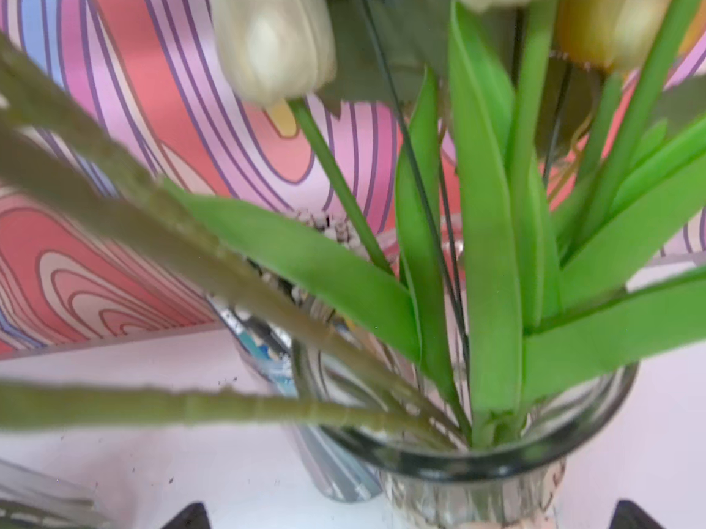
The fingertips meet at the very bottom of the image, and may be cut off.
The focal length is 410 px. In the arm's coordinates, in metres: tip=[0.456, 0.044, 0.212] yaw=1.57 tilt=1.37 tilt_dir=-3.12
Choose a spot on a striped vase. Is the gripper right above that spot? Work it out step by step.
Striped vase: at (328, 469)
Spot straight below the gripper: below the image
Error right in the image ≈ -0.081 m
Error up in the image ≈ 0.107 m
Image right, in the arm's axes = (cos(yaw), sin(yaw)) = (cos(1.57), sin(1.57)) = (0.001, 1.000)
Image up, in the arm's axes = (-sin(yaw), cos(yaw)) = (-1.000, 0.001)
Move = error right × image right + error up × image up = -0.081 × (0.001, 1.000) + 0.107 × (-1.000, 0.001) = (-0.107, -0.081) m
Target = tip + move = (0.456, 0.044) + (-0.107, -0.081) = (0.349, -0.037) m
Length of the move = √((-0.107)² + (-0.081)²) = 0.134 m
Lined up (within 0.02 m)? 0.134 ≥ 0.02, so no
